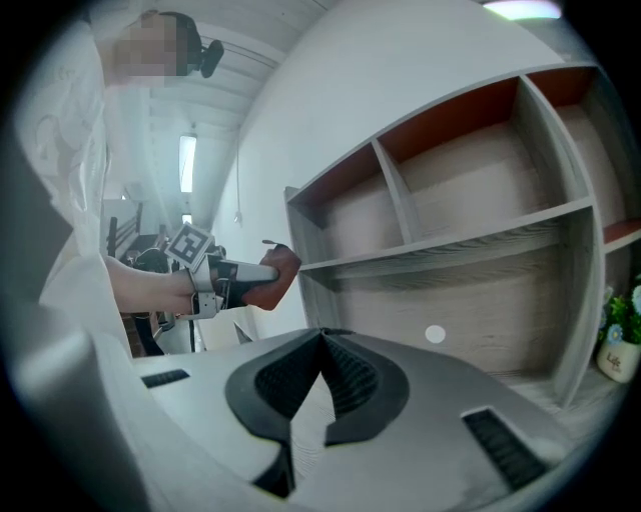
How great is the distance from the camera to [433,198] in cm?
28.5

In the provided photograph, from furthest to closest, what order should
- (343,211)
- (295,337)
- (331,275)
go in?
(331,275)
(343,211)
(295,337)

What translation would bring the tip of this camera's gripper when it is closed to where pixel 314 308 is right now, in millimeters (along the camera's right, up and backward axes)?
(-11, -120, -350)

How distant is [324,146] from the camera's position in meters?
0.508

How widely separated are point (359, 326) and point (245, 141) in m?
1.749

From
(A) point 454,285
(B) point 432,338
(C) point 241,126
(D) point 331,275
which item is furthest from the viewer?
(C) point 241,126

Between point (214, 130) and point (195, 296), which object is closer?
point (195, 296)

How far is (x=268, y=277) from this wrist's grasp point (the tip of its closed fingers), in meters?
0.175

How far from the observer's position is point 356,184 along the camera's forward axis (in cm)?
41.3

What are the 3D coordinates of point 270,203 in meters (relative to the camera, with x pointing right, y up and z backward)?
(-0.294, 0.295, -0.844)

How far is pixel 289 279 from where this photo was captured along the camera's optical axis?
0.942ft

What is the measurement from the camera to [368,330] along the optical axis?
429 millimetres

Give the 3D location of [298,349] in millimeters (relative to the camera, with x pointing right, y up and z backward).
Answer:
(-13, -58, -82)

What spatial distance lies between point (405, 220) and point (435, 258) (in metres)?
0.146

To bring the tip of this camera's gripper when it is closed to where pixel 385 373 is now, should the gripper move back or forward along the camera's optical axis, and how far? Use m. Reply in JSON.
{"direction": "back", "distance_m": 0.053}

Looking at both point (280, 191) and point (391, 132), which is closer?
point (391, 132)

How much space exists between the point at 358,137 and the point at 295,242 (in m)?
0.387

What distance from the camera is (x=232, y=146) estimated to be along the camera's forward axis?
5.155ft

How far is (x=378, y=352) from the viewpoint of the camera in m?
0.072

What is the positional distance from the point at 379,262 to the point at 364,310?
16.1cm

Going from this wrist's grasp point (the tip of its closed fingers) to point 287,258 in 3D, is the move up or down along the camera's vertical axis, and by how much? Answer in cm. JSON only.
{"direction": "up", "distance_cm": 4.3}

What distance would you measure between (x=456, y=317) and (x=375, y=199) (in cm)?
35.7

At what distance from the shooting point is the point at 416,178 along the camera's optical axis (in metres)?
0.305

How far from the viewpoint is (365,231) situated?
417 mm

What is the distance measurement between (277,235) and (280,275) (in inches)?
22.65

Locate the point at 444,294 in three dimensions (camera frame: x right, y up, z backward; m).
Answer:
(0.279, -0.093, -0.280)
